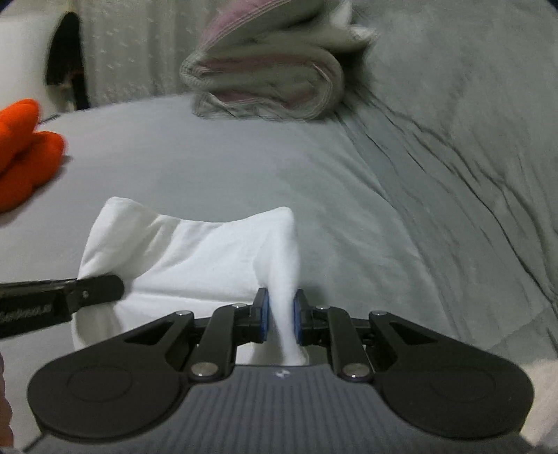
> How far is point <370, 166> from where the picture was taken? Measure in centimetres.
Somewhere near 44.5 centimetres.
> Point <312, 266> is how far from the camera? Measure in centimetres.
27.9 centimetres or so.
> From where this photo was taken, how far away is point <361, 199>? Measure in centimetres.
Estimated at 36.7 centimetres.
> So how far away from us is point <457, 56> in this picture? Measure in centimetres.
Approximately 26.4 centimetres.
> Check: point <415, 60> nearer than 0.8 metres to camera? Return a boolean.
true
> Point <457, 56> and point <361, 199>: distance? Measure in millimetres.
302 millimetres or so.
